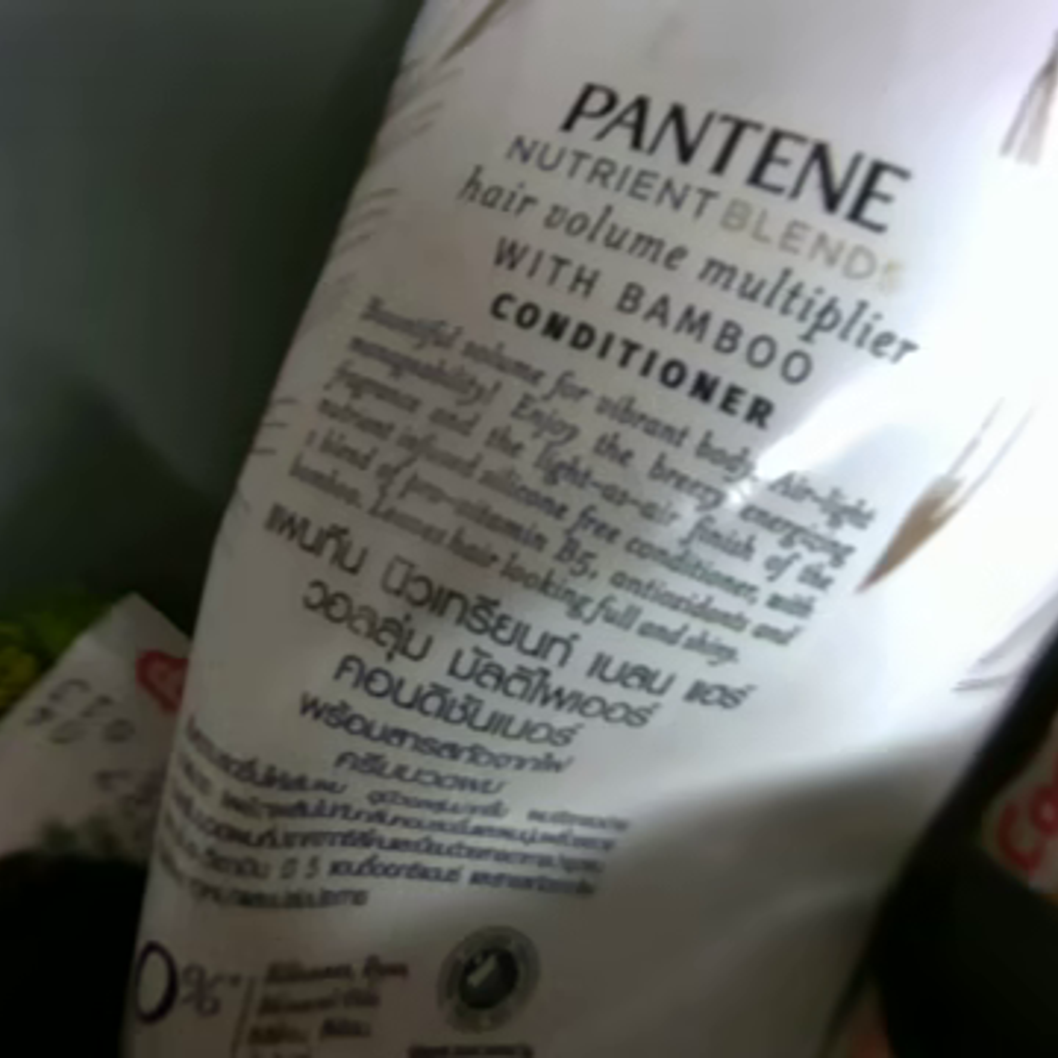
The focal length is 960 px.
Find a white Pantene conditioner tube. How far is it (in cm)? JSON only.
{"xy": [768, 354], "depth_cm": 6.0}
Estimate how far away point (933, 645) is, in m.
0.068
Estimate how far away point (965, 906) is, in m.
0.076
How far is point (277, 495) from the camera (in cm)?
6.7
